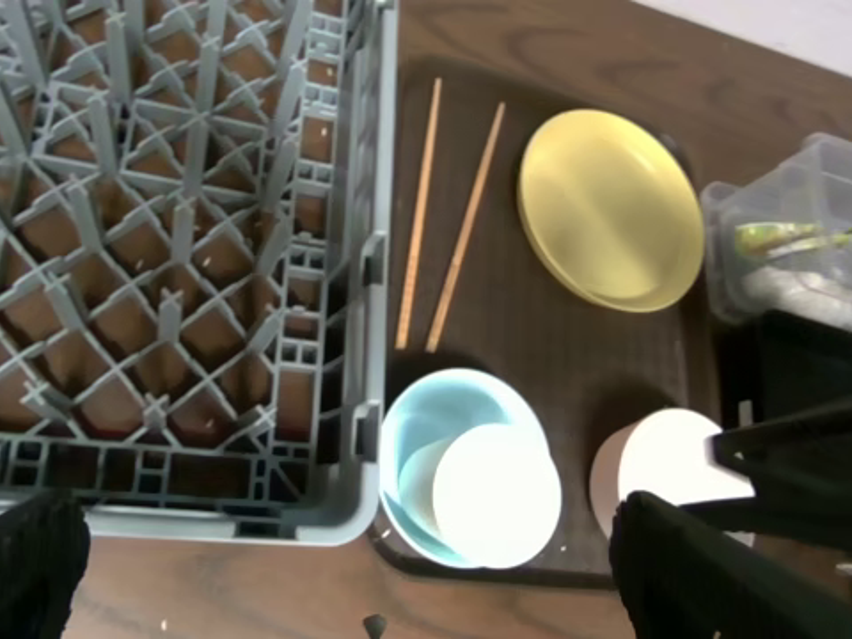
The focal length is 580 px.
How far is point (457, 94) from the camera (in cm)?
48.9
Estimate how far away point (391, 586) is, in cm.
37.2
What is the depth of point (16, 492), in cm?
28.0
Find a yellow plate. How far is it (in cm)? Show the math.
Position in the image: (607, 197)
Opposite edges: (533, 135), (686, 288)
Span in pixels = √((686 − 533)² + (288 − 135)²) = 216 px
Real span ≈ 18.4 cm
Distance = focal length × real span / span in pixels = 580 × 18.4 / 216 = 49.4 cm
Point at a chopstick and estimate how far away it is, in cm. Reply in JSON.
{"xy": [492, 135], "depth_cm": 48.8}
